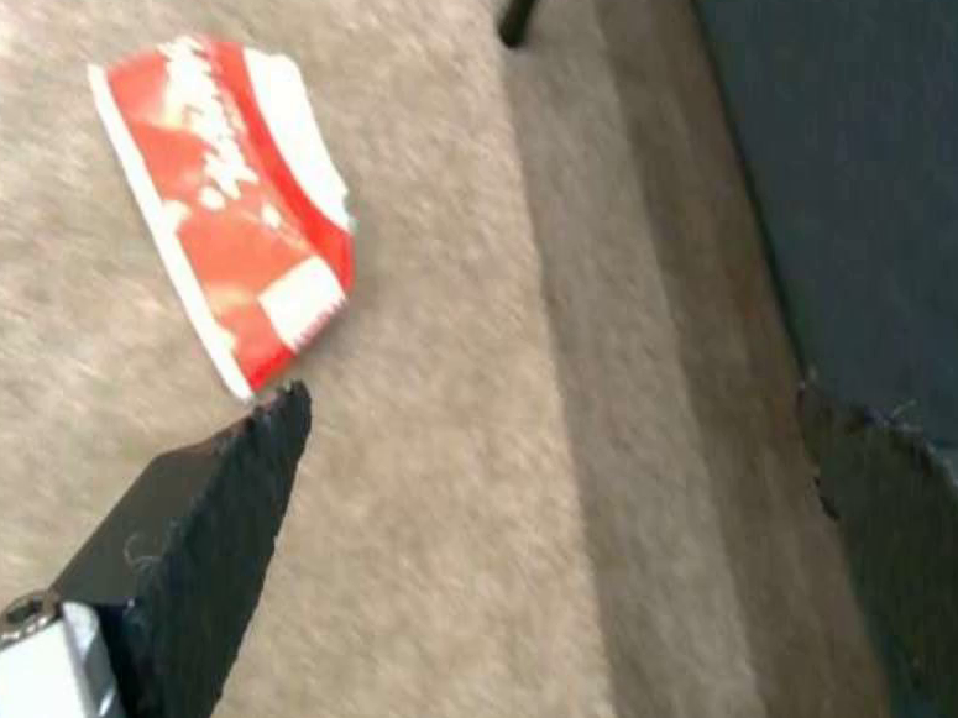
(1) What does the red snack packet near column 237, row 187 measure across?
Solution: 102 mm
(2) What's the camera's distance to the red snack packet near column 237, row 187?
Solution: 338 mm
